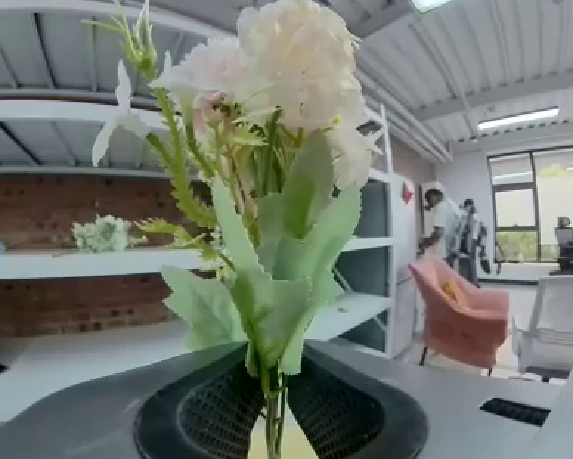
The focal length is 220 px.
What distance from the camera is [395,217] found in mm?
1592

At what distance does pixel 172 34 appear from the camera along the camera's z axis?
63.0 cm

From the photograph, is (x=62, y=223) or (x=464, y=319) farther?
(x=464, y=319)

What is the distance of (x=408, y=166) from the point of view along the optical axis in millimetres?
3655

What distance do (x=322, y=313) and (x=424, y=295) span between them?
718 mm

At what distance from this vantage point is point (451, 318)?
1174 millimetres

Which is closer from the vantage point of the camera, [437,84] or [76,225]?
[76,225]

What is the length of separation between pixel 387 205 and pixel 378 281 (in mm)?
574

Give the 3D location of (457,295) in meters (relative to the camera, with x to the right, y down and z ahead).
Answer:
(1.165, 0.445, 1.302)

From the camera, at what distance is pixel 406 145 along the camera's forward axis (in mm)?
3688

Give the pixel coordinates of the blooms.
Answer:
[279, 77]

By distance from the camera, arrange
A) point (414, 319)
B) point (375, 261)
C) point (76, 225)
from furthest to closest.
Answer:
point (414, 319)
point (375, 261)
point (76, 225)

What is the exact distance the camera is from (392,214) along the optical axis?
153.7 centimetres

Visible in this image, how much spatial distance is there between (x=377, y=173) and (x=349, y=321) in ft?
2.976

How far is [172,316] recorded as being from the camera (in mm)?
1154

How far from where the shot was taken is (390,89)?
260.0 cm

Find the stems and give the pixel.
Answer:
(272, 439)

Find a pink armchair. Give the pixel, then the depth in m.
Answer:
(464, 313), 1.101 m

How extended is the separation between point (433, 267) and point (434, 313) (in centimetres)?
47.7

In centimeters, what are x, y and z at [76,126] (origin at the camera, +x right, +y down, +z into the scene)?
(-65.5, -33.2, 49.6)
